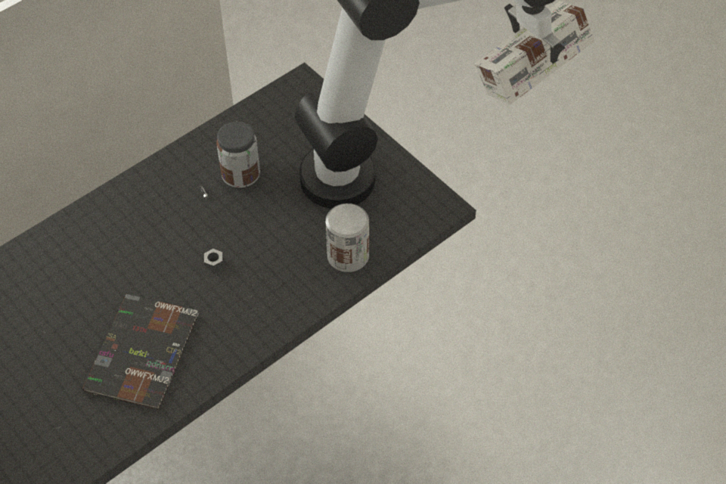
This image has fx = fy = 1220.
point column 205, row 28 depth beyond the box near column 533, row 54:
0.45 m
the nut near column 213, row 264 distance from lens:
2.15 m
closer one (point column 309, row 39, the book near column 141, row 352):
the book near column 141, row 352
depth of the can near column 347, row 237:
2.07 m
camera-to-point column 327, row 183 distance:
2.23 m
